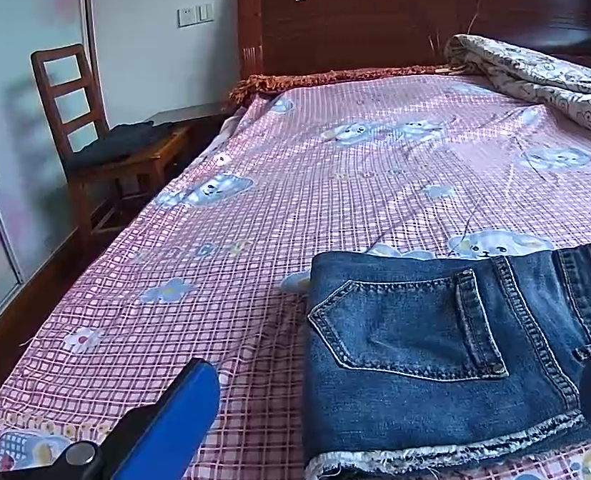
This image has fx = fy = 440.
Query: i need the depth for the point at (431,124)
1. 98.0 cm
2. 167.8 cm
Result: 1
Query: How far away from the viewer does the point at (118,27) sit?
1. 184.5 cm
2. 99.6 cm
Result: 1
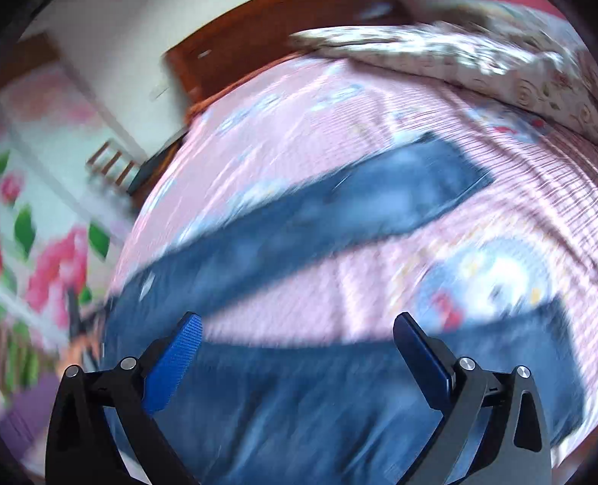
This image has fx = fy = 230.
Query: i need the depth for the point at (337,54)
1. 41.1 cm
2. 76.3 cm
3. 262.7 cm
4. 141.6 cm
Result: 2
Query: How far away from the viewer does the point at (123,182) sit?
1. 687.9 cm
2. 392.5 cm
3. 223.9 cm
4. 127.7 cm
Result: 4
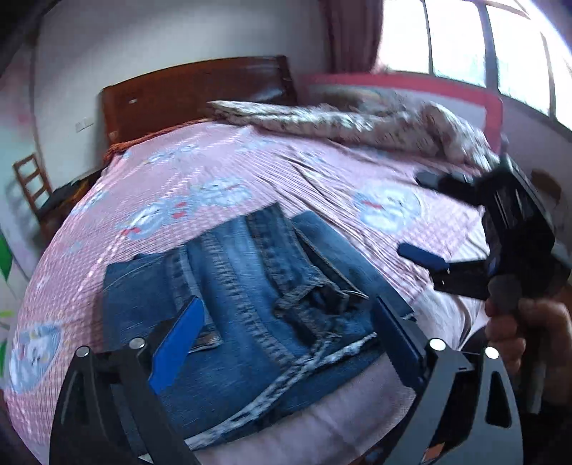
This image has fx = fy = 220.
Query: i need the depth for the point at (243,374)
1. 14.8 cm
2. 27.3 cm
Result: 1
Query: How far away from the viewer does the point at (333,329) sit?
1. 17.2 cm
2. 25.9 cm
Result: 1
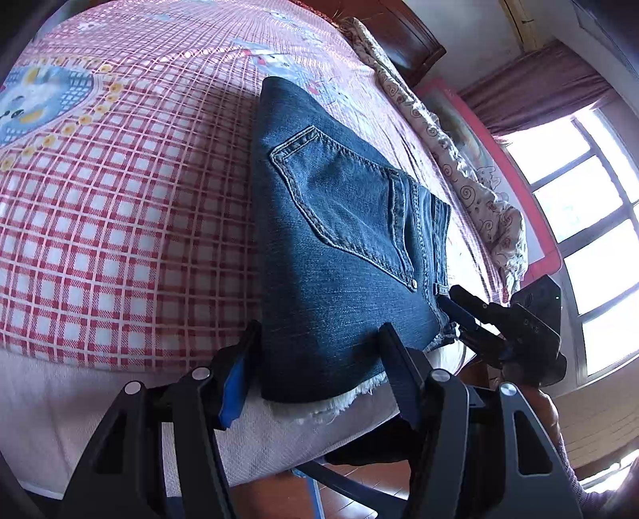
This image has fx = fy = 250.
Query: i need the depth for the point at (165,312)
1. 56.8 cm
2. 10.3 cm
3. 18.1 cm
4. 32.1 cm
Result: 2
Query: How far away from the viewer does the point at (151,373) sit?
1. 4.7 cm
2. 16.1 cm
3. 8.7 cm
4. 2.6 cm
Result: 3
